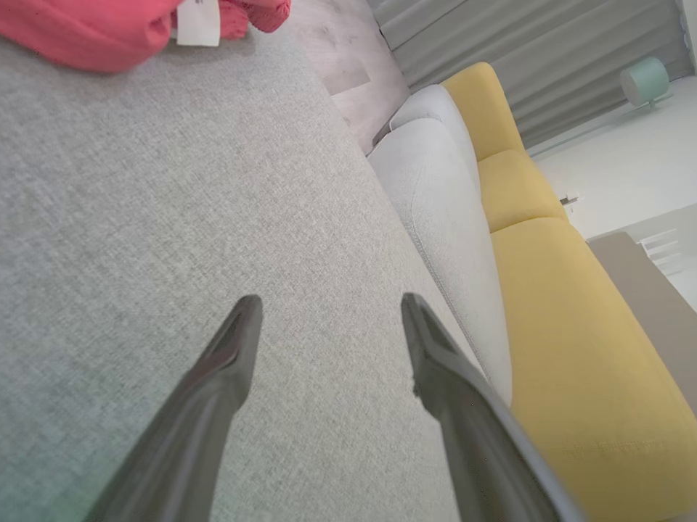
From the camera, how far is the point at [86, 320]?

0.10 meters, roughly.

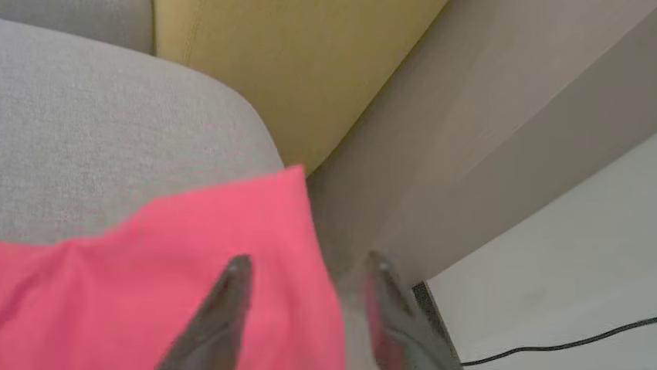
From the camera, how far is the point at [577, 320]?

0.58 meters, roughly.

